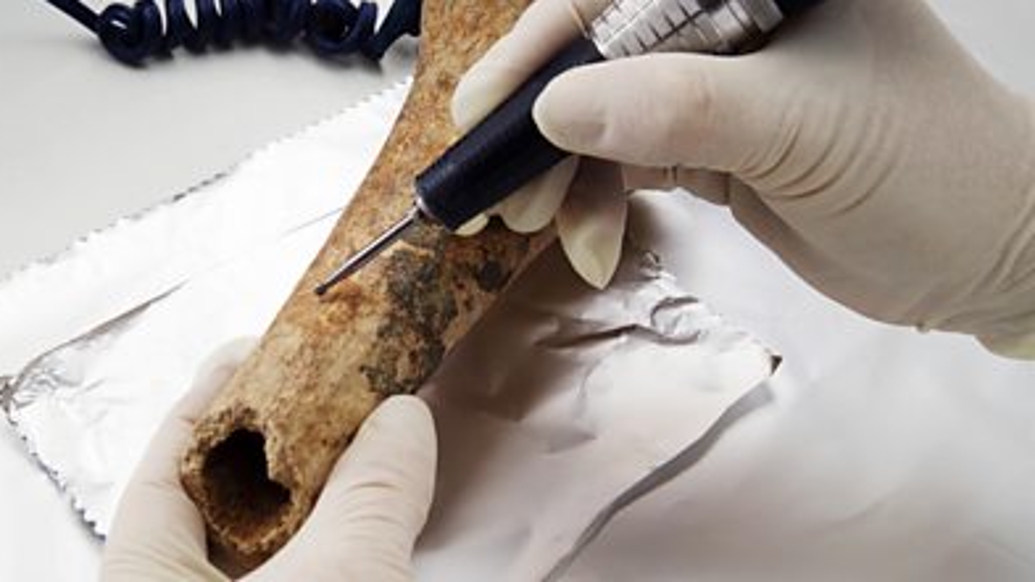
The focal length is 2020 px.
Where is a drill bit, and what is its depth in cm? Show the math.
Position in the image: (372, 248)
Edges: (317, 293), (422, 211)
Apparent span = √((422 - 317)² + (293 - 211)²) = 133 px
Actual span ≈ 3.0 cm
Distance = focal length · actual span / apparent span = 2020 · 3.0 / 133 = 45.6 cm
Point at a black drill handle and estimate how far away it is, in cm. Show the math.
Position in the image: (496, 151)
Edges: (435, 219), (593, 46)
Apparent span = √((593 - 435)² + (219 - 46)²) = 234 px
Actual span ≈ 5.1 cm
Distance = focal length · actual span / apparent span = 2020 · 5.1 / 234 = 44.0 cm
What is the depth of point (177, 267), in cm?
54.8
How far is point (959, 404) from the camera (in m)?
0.52
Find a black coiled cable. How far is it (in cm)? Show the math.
Position in the image: (259, 19)
Edges: (96, 27), (420, 14)
Apparent span = √((420 - 96)² + (27 - 14)²) = 324 px
Actual span ≈ 9.7 cm
Distance = focal length · actual span / apparent span = 2020 · 9.7 / 324 = 60.5 cm
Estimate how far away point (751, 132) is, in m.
0.43
